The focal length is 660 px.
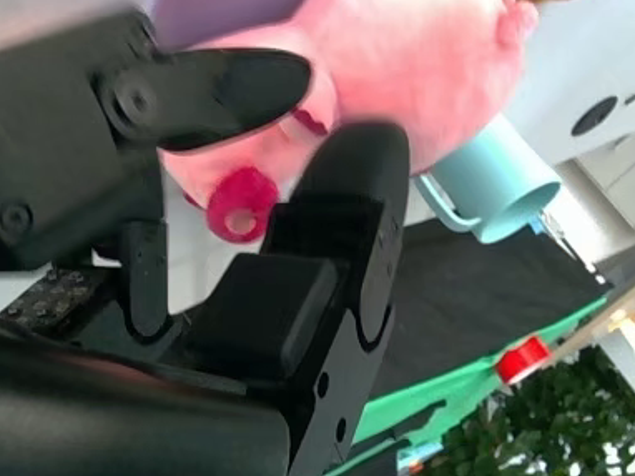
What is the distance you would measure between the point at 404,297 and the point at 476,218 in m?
0.495

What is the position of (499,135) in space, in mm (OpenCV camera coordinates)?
(142, -79, 517)

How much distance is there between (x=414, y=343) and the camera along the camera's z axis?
38.29 inches

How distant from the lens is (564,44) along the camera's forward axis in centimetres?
53.8

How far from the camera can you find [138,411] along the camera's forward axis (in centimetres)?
6.6

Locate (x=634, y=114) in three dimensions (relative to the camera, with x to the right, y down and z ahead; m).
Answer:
(0.369, -0.144, 0.771)

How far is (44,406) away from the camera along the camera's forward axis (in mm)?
57

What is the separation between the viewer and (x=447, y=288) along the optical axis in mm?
1028

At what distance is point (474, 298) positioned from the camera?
40.96 inches

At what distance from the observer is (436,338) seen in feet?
3.246

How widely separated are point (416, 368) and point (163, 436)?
0.922 m

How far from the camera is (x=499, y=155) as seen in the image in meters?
0.507
